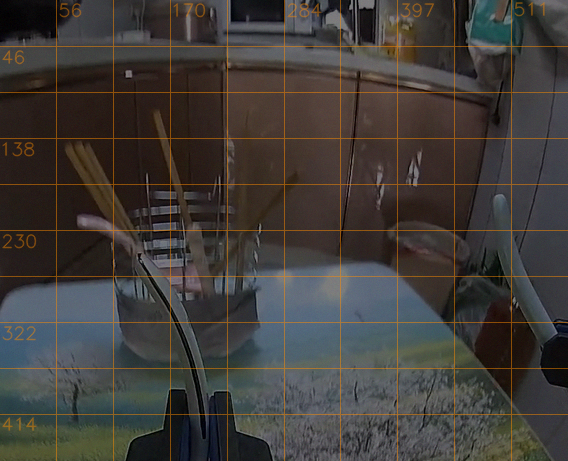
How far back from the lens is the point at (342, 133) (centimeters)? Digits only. 130.3
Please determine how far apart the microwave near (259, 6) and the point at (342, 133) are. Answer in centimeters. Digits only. 80.3
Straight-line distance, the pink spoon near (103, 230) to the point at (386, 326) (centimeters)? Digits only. 35.3
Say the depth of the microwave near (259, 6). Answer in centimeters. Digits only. 163.0
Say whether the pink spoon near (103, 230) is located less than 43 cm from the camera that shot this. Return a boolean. True
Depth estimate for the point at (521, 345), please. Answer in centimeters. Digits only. 90.7
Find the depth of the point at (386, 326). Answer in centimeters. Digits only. 49.7
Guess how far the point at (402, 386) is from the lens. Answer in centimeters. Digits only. 39.8
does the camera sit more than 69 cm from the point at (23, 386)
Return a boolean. False
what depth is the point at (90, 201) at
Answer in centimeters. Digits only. 66.4
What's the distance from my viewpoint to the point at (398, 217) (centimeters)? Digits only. 137.3
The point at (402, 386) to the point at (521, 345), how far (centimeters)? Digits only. 72.3
